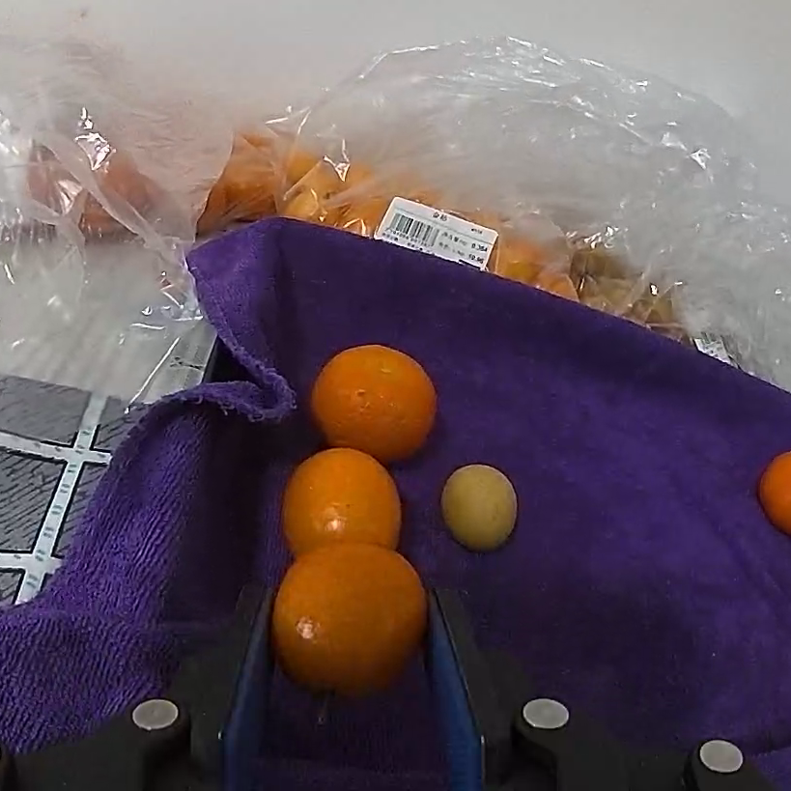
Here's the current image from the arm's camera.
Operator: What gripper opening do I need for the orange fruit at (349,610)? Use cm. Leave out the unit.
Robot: 2.9
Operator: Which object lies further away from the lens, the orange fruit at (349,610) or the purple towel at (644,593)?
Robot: purple towel
